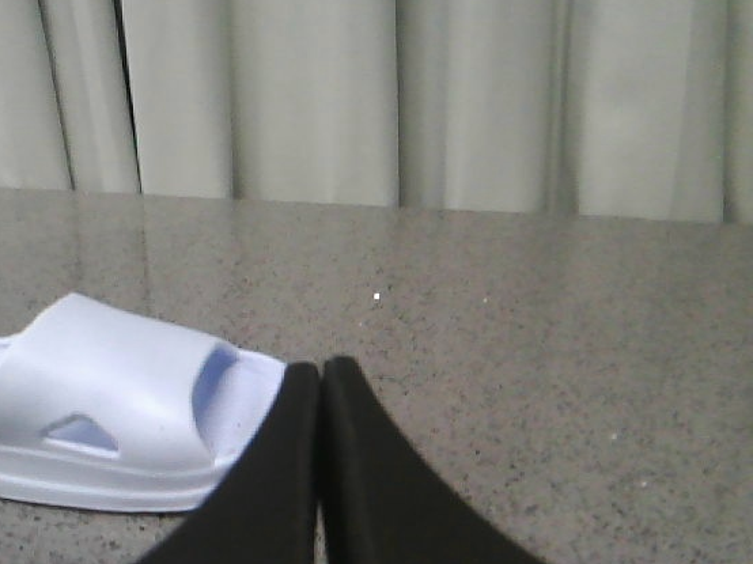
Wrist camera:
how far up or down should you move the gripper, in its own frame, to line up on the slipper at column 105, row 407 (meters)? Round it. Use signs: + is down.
0.09
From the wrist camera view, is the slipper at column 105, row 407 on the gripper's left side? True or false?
True
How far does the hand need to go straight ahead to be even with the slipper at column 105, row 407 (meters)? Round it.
0.13
